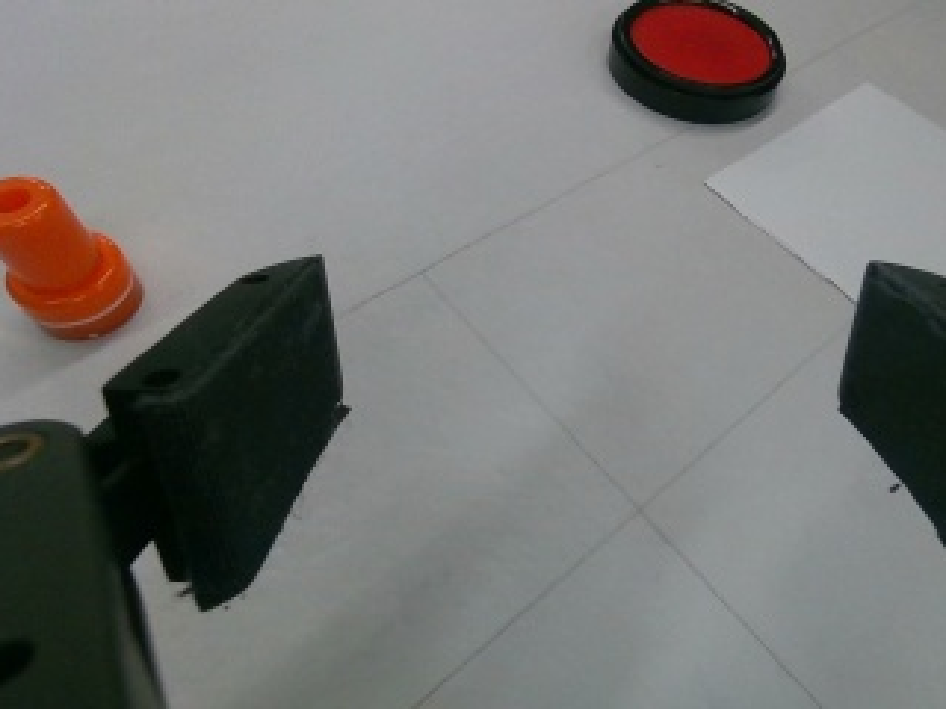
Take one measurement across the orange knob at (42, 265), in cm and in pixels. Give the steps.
Real span ≈ 2.4 cm
Endpoints: (13, 295), (82, 226)
Span in the image = sqrt((82 - 13)^2 + (295 - 226)^2) = 98 px
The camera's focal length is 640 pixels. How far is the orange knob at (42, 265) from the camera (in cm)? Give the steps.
Distance = focal length * real span / span in the image = 640 * 2.4 / 98 = 15.7 cm
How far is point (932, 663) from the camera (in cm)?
14.2
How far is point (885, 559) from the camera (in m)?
0.154
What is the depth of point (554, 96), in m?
0.239
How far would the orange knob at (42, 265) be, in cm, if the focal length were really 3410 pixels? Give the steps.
Distance = focal length * real span / span in the image = 3410 * 2.4 / 98 = 83.5 cm
